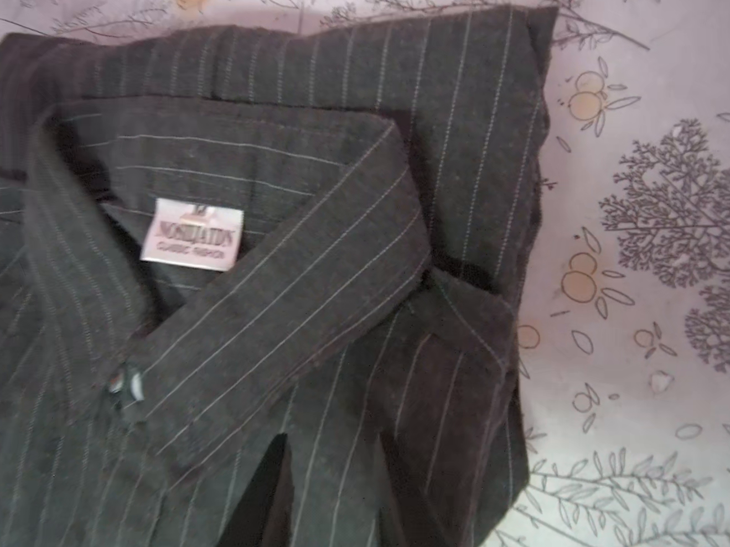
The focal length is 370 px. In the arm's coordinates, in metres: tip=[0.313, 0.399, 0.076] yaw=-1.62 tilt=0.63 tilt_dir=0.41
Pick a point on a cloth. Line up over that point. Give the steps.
Cloth: at (351, 333)
Where the gripper would land: (351, 427)
Offset right in the picture: about 0.001 m
Offset up in the picture: about 0.026 m
Picture right, in the arm's axes = (cos(yaw), sin(yaw)) = (cos(-1.62), sin(-1.62)) = (-0.049, -0.999)
Picture up, in the arm's axes = (-sin(yaw), cos(yaw)) = (0.999, -0.049)
Move = offset right * picture right + offset up * picture up = 0.001 * (-0.049, -0.999) + 0.026 * (0.999, -0.049) = (0.026, -0.002) m
Target = tip + move = (0.313, 0.399) + (0.026, -0.002) = (0.339, 0.397) m
Distance to move = sqrt(0.026^2 + (-0.002)^2) = 0.026 m
Lined up already (within 0.02 m)? 0.026 >= 0.02, so no
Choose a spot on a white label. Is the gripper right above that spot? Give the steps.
White label: at (192, 236)
Where the gripper would land: (351, 427)
Offset right in the picture: about -0.057 m
Offset up in the picture: about 0.057 m
Picture right, in the arm's axes = (cos(yaw), sin(yaw)) = (cos(-1.62), sin(-1.62)) = (-0.049, -0.999)
Picture up, in the arm's axes = (-sin(yaw), cos(yaw)) = (0.999, -0.049)
Move = offset right * picture right + offset up * picture up = -0.057 * (-0.049, -0.999) + 0.057 * (0.999, -0.049) = (0.060, 0.054) m
Target = tip + move = (0.313, 0.399) + (0.060, 0.054) = (0.373, 0.453) m
Distance to move = sqrt(0.060^2 + 0.054^2) = 0.081 m
Lined up (within 0.02 m)? 0.081 >= 0.02, so no
